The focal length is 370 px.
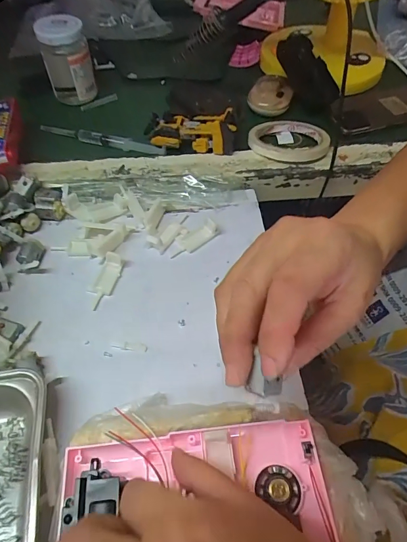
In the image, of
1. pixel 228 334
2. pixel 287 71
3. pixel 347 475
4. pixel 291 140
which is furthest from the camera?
pixel 287 71

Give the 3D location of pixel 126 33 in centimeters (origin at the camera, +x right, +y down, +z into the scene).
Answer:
(-12.9, -39.7, 62.2)

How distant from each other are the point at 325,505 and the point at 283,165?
34.7 centimetres

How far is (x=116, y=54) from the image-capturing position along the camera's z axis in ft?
1.960

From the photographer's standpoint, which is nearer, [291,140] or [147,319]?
[147,319]

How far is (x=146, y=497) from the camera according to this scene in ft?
0.599

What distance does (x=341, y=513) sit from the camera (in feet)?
0.741

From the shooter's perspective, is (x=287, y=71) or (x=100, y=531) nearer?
(x=100, y=531)

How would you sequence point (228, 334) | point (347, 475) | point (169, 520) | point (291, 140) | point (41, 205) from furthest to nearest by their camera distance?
point (291, 140), point (41, 205), point (347, 475), point (228, 334), point (169, 520)

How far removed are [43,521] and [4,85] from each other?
58.0cm

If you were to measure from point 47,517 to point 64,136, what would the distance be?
0.430 metres

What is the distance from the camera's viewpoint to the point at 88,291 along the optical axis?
1.186 feet

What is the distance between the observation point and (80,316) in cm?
34.7

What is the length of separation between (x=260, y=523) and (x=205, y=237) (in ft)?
0.884

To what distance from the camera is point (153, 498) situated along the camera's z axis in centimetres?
17.8

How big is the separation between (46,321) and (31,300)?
0.095 ft

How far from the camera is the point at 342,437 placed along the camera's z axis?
34.8 centimetres

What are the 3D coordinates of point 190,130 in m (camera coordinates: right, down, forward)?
(-0.016, -0.175, 0.464)

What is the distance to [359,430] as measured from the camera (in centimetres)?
34.5

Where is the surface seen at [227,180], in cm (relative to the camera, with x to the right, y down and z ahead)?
(2.8, -10.5, 42.9)

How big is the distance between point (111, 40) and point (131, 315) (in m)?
0.511

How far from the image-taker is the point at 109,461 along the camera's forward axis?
25.1 centimetres

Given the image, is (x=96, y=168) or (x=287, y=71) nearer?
(x=96, y=168)
